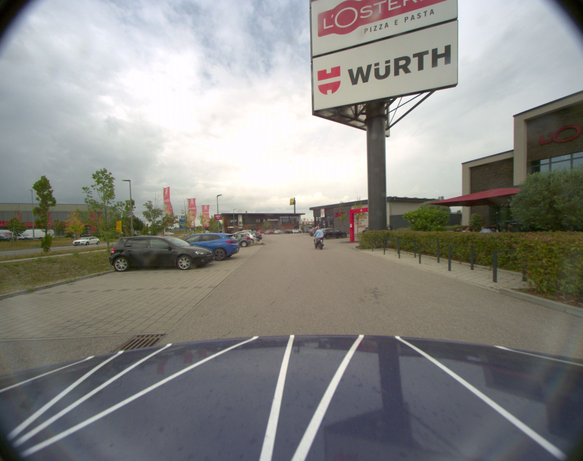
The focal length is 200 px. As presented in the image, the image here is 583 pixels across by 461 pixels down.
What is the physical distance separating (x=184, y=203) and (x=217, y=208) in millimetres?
5262

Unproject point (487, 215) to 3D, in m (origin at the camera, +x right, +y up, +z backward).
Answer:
(16.89, 1.46, -17.78)

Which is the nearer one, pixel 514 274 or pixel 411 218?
pixel 514 274

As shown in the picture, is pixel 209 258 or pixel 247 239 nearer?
pixel 209 258

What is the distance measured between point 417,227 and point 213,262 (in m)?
10.7

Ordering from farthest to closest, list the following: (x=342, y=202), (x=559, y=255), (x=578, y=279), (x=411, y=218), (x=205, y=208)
(x=205, y=208)
(x=342, y=202)
(x=411, y=218)
(x=559, y=255)
(x=578, y=279)

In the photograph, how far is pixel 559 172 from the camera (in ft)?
18.8

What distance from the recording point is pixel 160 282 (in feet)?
23.2

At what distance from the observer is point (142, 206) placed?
17491 millimetres

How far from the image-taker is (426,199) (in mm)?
32450

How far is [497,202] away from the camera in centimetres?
1213

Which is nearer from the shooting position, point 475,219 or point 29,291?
point 29,291

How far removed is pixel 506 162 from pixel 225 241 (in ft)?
73.6

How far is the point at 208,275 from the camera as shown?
26.3 feet

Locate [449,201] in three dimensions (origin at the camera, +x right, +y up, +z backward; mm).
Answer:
(8725, 1728, -11368)

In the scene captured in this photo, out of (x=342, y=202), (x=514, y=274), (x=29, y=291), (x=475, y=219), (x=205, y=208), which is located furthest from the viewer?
(x=205, y=208)

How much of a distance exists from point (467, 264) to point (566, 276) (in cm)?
437

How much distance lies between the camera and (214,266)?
1007cm

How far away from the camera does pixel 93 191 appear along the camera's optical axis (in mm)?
12678

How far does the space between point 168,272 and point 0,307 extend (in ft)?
13.8

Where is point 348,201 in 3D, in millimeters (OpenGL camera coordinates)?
(10476, 5809, -38274)

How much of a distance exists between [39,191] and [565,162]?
129 ft

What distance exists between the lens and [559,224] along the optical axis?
536cm
